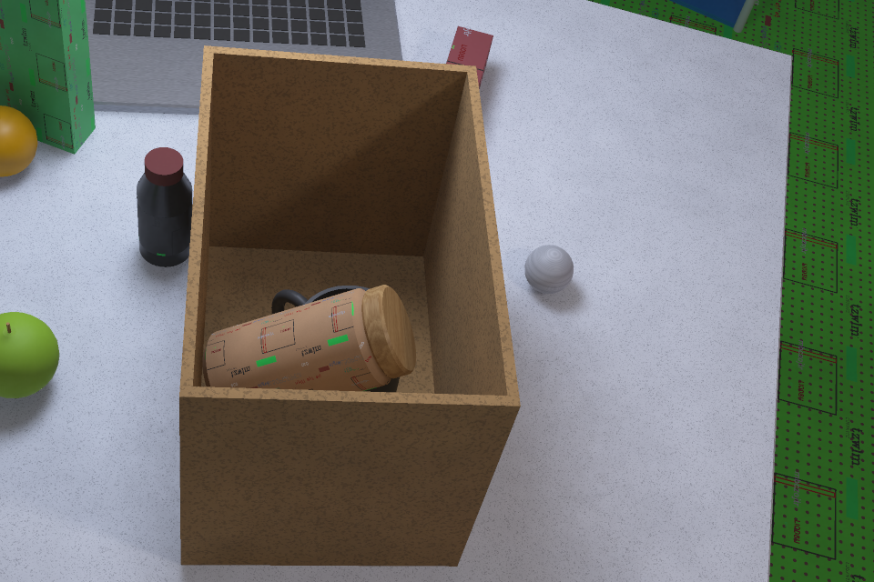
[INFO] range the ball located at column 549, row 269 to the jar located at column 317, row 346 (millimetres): 304
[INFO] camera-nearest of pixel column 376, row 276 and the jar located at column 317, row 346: jar located at column 317, row 346
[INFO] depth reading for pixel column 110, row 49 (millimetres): 1159
